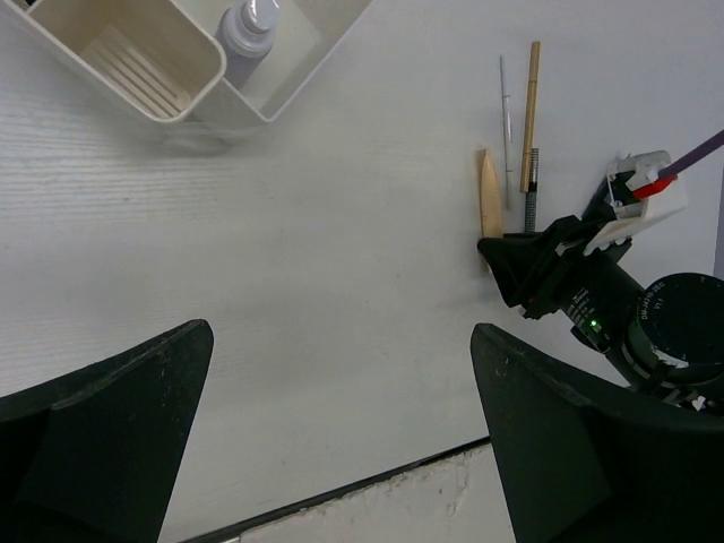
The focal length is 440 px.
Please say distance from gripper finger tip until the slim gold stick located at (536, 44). The fingertips are 43.4 centimetres from the slim gold stick located at (536, 44).
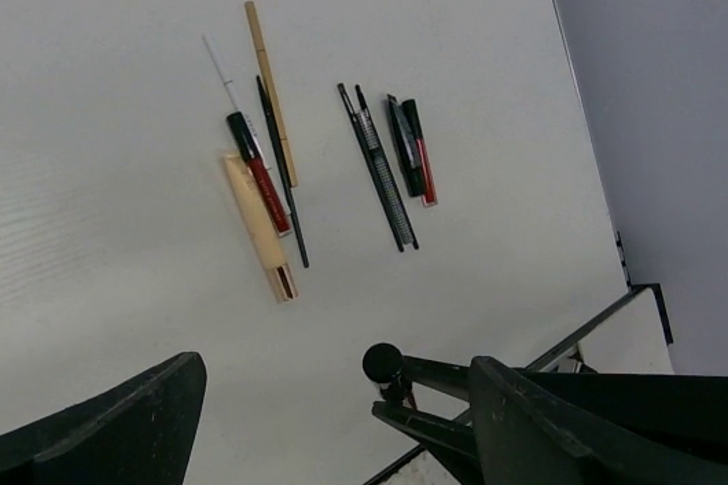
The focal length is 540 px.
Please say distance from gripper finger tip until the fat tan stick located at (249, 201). The fingertips are 29.6 centimetres from the fat tan stick located at (249, 201).
